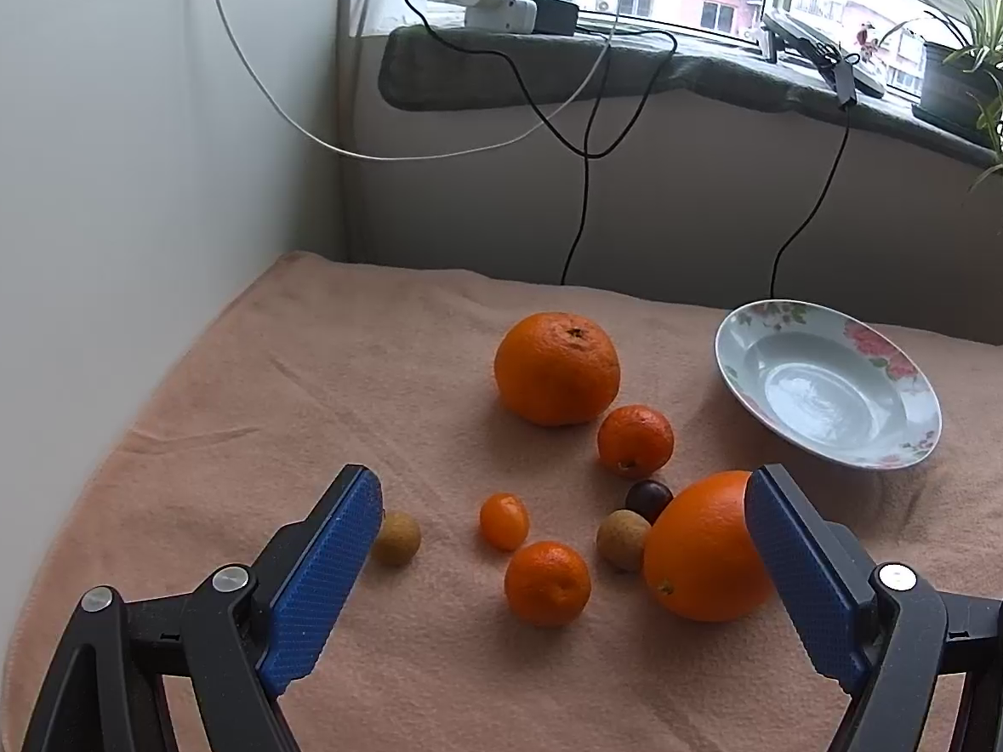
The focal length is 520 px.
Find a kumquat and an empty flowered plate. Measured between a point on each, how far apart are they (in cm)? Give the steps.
Kumquat: at (504, 521), depth ≈ 23.3 cm
Empty flowered plate: at (906, 444), depth ≈ 28.3 cm
Gap in the image plane ≈ 25.3 cm
Depth gap = 28.3 - 23.3 = 5.0 cm
Distance = √(gap in the image plane² + depth gap²) = √(25.3² + 5.0²) = 25.8 cm
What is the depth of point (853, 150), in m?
0.481
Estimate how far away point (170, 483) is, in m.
0.220
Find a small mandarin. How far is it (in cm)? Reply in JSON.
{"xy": [546, 582], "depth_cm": 19.1}
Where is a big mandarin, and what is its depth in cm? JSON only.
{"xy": [557, 369], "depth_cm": 28.3}
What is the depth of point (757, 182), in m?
0.508
